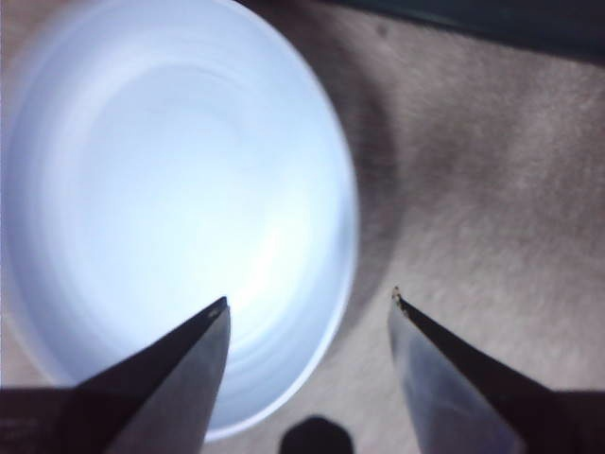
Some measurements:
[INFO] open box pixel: Open box not visible.
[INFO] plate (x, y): (57,189)
